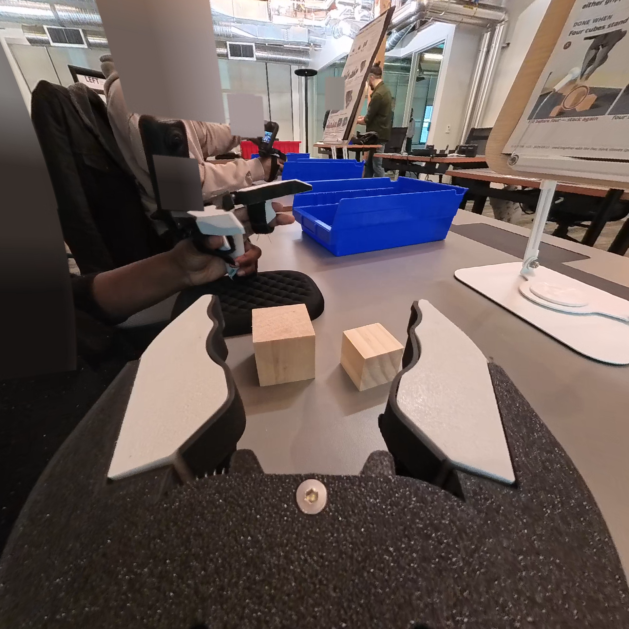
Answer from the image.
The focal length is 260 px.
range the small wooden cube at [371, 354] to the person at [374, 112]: 466.7 centimeters
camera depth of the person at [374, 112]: 376.6 centimeters
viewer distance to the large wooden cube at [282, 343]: 21.2 centimeters
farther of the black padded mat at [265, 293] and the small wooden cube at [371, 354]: the black padded mat
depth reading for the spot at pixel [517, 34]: 399.6 centimeters
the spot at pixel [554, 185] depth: 34.2 centimeters
